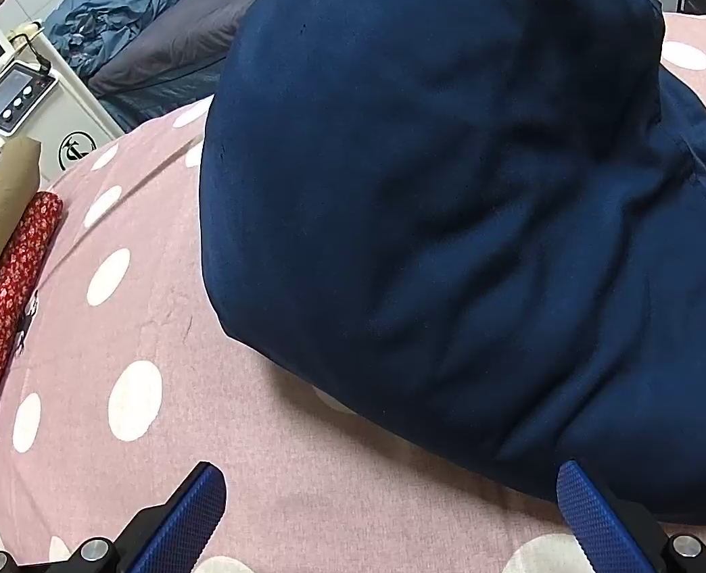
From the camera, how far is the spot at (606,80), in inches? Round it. 5 inches.
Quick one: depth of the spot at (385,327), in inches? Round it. 5 inches.
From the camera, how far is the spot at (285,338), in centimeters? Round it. 16 centimeters.
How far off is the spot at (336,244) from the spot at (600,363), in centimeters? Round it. 10 centimeters.
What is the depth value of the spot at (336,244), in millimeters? 134 millimeters.
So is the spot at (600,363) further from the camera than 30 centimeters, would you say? No.
